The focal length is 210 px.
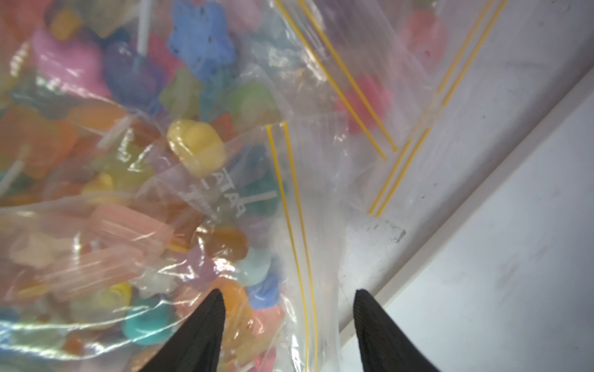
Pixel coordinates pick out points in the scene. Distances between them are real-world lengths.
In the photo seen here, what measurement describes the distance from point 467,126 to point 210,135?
0.122 metres

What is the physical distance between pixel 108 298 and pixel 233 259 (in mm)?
53

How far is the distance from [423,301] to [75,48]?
0.212 meters

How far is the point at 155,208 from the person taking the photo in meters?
0.083

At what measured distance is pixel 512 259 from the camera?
13.5cm

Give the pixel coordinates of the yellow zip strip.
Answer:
(299, 257)

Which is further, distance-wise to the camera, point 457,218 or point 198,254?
point 457,218

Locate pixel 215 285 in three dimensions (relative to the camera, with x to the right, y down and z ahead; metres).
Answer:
(-0.037, 0.045, 0.099)

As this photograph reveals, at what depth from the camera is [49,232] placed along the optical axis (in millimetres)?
79

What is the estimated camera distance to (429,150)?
0.106 meters

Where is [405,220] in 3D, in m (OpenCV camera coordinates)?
(0.065, 0.020, 0.121)

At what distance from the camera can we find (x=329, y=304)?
0.440 ft

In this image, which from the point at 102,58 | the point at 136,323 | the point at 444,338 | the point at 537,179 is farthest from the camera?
the point at 444,338

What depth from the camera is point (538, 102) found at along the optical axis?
103 mm

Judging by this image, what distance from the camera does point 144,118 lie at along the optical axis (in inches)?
3.08

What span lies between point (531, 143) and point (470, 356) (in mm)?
162

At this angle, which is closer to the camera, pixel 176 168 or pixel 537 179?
pixel 176 168

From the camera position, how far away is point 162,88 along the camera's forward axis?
2.96 inches
